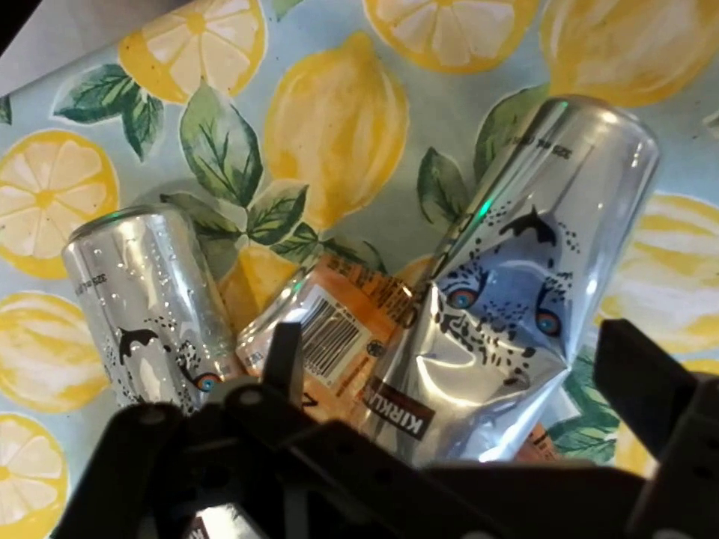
**Camera distance of the crushed orange can at (338, 337) (cm)?**
22.4

**Okay, how far behind point (688, 374) does the dented silver can at (511, 276) sit (cm)?**
5.8

**Looking at this photo, would you say point (686, 31) is nearer to the camera than point (180, 44)? Yes or no?**
yes

**Which of point (452, 360) or point (381, 84) is the shorter distance from the camera?**
point (452, 360)

**How far from the camera would you say point (426, 457) is (cm)?**
18.6

**What distance separates point (472, 23) from the camera (cm)?**
25.0

**I'm wondering how far the crushed orange can at (338, 337) is from point (686, 31). Give it in cm.**
19.6

